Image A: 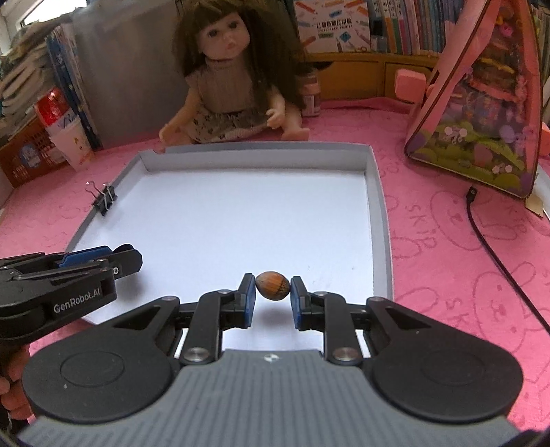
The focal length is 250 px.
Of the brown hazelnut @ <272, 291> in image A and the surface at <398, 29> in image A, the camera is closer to the brown hazelnut @ <272, 291> in image A.
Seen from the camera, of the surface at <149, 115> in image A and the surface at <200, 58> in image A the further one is the surface at <149, 115> in image A.
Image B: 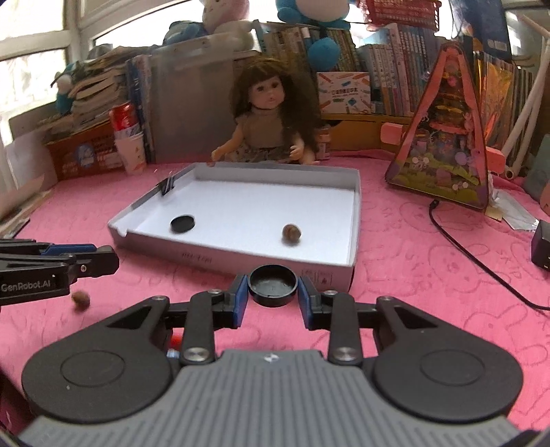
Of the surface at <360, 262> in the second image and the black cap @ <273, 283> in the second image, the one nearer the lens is the black cap @ <273, 283> in the second image.
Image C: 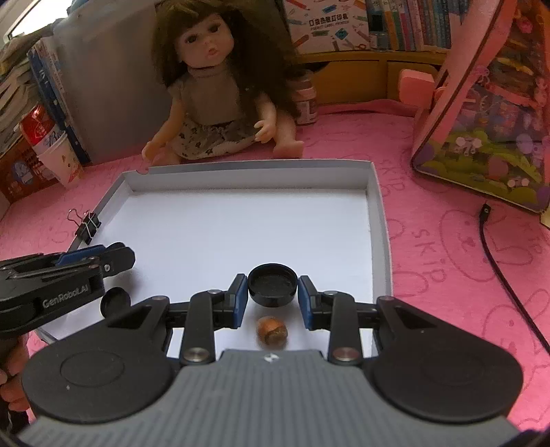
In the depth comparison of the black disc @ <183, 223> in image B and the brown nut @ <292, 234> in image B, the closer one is the brown nut.
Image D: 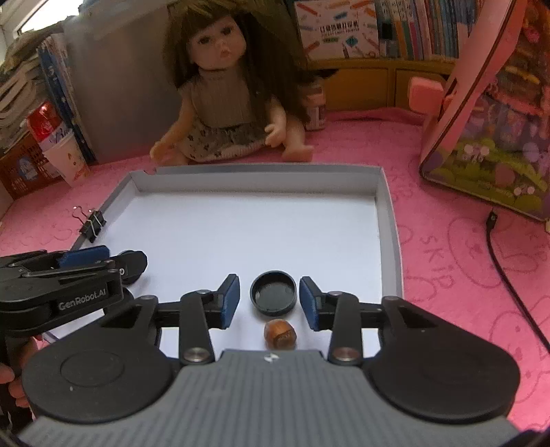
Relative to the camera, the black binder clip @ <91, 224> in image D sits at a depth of 24 cm.
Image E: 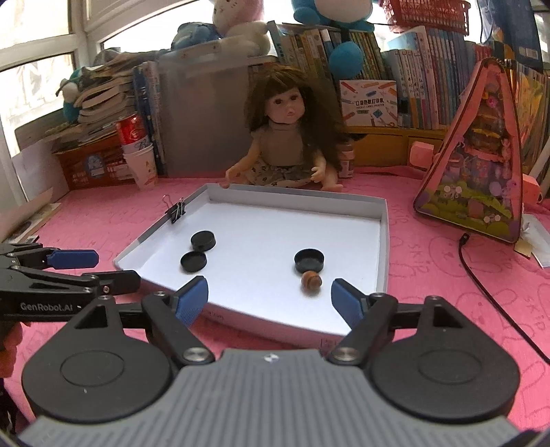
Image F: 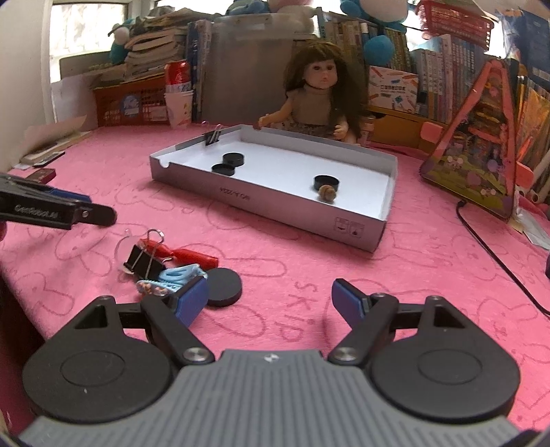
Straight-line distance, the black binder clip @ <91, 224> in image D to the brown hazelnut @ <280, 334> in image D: 23 cm.
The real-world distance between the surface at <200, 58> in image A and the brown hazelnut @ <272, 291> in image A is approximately 32 cm.
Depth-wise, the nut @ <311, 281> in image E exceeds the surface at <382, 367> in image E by 20 cm.
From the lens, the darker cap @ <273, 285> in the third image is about 15 cm away.
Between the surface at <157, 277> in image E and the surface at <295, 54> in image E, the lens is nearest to the surface at <157, 277> in image E.
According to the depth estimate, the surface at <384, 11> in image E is 42 cm from the camera.
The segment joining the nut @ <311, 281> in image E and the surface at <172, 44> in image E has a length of 63 cm.
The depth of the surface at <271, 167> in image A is 29 cm.
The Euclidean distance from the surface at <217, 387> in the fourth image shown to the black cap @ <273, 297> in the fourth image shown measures 14 cm.
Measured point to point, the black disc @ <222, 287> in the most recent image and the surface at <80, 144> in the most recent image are 66 cm apart.
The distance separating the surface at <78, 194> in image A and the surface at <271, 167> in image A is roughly 33 cm.
